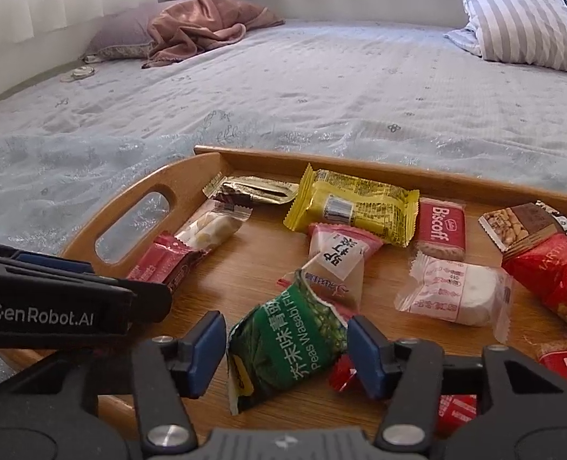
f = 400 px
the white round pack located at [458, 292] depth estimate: 18 cm
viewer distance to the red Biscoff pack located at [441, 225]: 25 cm
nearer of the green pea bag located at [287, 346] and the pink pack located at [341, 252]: the green pea bag
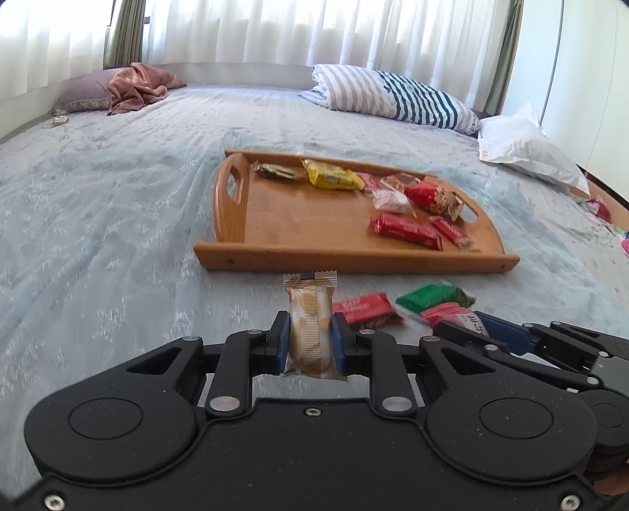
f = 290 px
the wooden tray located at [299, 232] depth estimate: 30 cm
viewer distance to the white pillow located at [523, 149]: 82 cm
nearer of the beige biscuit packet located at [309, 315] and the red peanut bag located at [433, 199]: the beige biscuit packet
